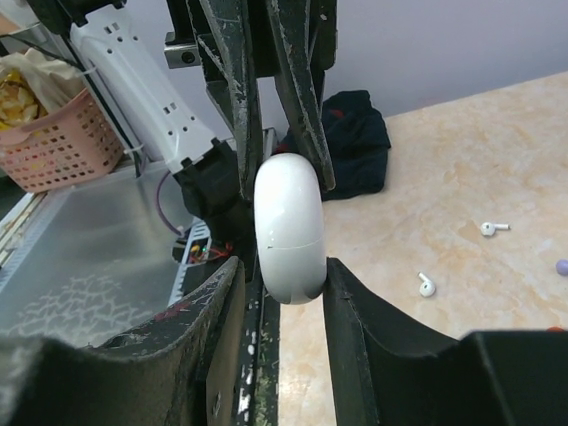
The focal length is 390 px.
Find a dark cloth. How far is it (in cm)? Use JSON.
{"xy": [354, 127], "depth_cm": 62.6}
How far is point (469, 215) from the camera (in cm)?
49.5
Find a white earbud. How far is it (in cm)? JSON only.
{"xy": [428, 288], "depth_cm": 42.5}
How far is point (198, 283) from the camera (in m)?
0.536
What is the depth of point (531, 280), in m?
0.404
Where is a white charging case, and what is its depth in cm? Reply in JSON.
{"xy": [288, 205], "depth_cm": 10.8}
